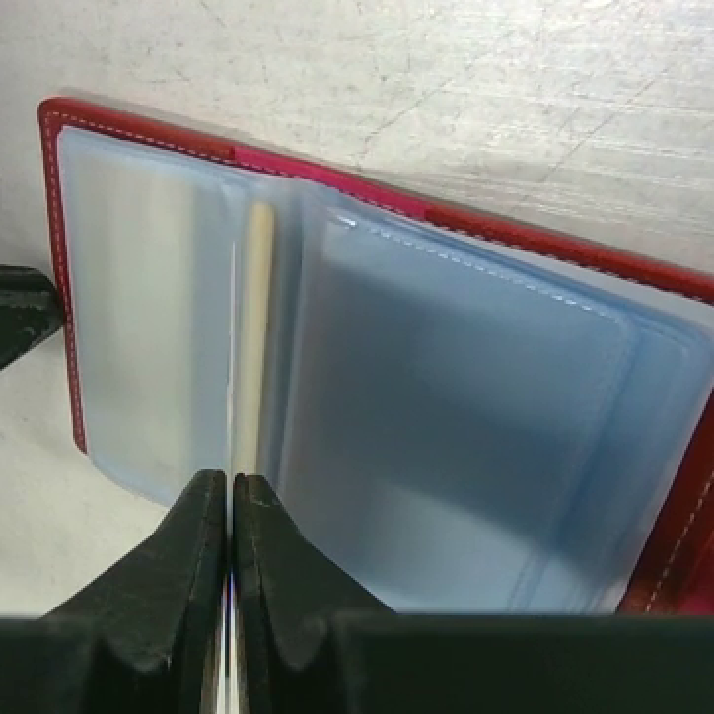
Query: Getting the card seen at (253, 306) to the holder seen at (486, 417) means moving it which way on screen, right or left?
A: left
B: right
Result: B: right
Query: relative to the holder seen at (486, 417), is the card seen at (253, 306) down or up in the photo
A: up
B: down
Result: A: up
